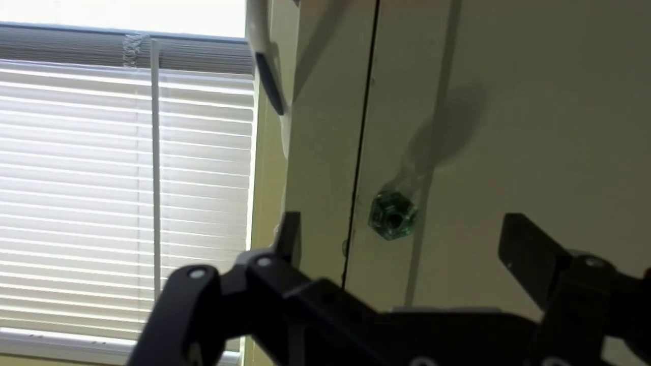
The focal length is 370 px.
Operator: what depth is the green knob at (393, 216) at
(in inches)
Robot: 9.3 in
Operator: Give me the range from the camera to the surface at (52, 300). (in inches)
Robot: 24.7 in
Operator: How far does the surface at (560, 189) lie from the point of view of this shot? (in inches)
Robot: 9.7 in
